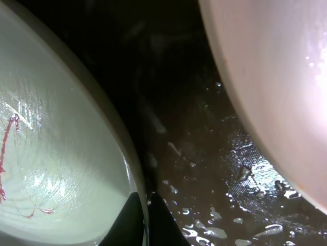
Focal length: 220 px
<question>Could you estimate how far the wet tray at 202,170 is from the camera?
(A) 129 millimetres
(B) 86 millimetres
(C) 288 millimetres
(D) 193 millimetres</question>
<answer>(B) 86 millimetres</answer>
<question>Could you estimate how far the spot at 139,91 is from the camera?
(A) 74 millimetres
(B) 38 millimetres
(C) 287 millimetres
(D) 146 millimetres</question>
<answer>(A) 74 millimetres</answer>
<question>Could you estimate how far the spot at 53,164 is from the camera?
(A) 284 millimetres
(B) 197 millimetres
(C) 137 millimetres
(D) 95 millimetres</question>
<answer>(D) 95 millimetres</answer>
